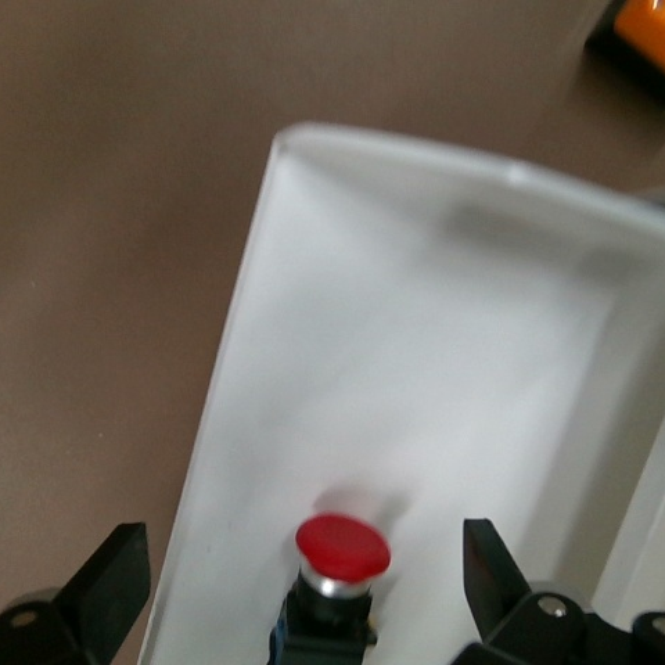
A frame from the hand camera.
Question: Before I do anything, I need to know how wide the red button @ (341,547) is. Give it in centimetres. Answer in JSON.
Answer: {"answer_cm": 3.9}

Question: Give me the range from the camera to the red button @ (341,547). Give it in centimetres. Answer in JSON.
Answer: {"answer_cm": 22.1}

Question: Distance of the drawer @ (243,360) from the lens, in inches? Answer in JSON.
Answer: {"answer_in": 8.5}

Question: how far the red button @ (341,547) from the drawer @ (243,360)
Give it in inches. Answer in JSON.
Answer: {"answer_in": 3.4}

